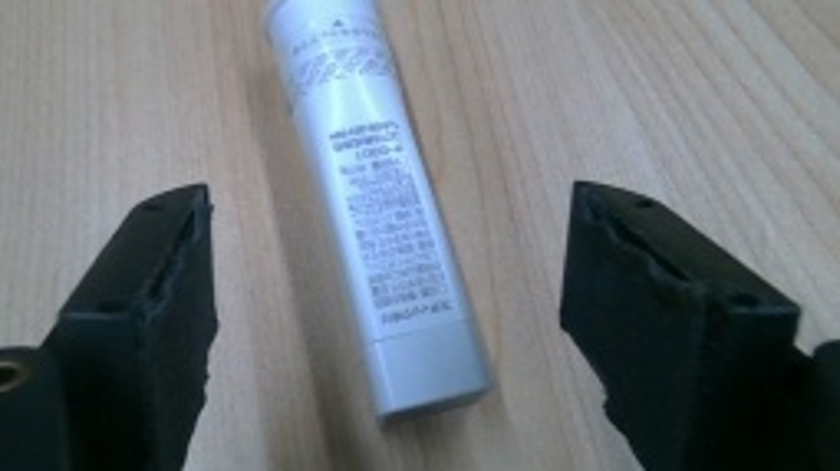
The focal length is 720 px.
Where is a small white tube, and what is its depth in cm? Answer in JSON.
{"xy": [420, 331], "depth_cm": 11.9}
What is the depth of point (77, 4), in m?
0.183
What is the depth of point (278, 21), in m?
0.151
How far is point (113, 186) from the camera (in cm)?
15.7
